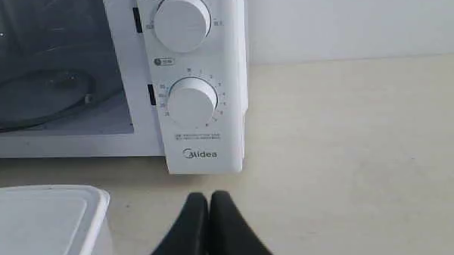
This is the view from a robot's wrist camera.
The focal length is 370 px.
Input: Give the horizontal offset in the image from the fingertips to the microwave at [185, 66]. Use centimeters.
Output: 1.9 centimeters left
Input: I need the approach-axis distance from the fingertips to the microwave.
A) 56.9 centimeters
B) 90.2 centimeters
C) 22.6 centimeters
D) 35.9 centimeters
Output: C
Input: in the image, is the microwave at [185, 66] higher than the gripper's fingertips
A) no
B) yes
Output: B
